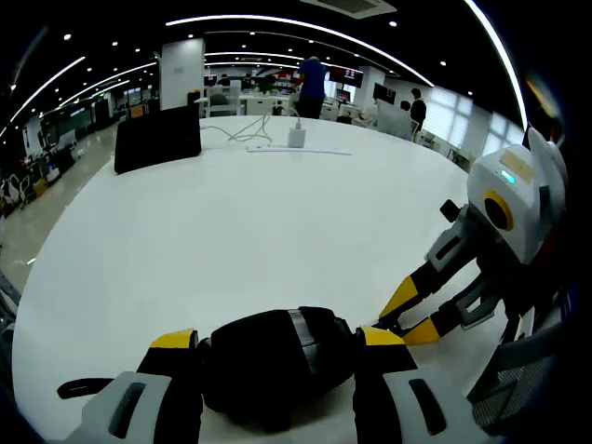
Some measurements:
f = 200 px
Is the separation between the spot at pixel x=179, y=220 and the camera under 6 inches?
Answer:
No.
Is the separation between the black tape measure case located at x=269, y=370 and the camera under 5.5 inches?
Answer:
Yes.
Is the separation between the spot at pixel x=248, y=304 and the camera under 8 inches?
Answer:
Yes.
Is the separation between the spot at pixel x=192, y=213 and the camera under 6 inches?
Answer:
No.
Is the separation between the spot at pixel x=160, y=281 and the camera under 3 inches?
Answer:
No.
